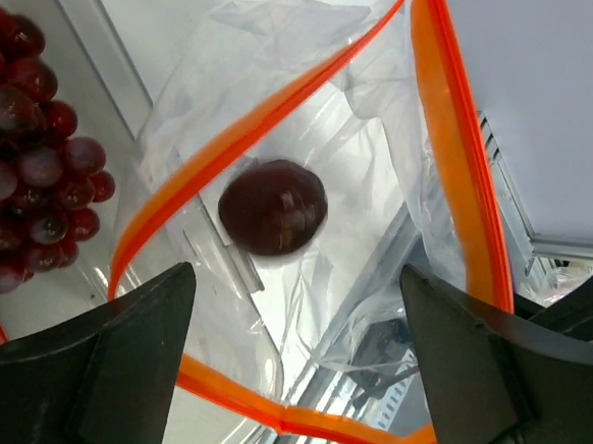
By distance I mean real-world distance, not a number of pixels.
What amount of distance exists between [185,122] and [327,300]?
8.72 inches

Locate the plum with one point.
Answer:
[273, 206]

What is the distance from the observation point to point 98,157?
206 mm

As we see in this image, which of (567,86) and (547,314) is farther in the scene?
(567,86)

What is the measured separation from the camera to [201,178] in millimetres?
121

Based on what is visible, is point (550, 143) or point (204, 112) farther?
point (550, 143)

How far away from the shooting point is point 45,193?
8.08 inches

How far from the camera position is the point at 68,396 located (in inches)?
2.76

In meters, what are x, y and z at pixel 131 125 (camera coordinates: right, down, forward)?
(-0.115, -0.068, 0.280)

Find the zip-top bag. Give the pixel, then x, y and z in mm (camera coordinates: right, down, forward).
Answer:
(375, 147), at (87, -82, 434)

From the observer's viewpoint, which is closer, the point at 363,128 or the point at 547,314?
the point at 547,314

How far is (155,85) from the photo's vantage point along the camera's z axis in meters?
0.29

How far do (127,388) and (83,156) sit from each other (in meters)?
0.15

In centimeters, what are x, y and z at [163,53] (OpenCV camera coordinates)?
(-9.7, -12.3, 29.1)

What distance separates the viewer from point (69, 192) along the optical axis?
0.21 meters

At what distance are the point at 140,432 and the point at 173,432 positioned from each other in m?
0.25

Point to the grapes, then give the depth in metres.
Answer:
[23,147], 0.190 metres

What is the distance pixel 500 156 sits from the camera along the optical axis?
61.0 cm

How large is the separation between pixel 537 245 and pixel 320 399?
1.703 ft

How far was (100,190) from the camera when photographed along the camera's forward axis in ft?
0.74
